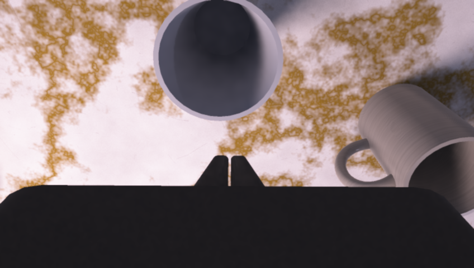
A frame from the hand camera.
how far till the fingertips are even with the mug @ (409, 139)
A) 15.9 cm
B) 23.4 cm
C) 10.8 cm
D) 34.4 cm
C
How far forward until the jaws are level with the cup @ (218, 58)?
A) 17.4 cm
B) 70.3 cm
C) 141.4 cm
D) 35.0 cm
A
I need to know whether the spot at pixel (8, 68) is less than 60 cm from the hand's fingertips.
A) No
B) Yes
B
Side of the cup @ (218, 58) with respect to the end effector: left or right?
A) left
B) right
A
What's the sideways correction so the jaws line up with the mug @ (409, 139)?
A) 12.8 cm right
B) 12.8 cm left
A
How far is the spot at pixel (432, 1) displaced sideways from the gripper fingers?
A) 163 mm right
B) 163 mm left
A
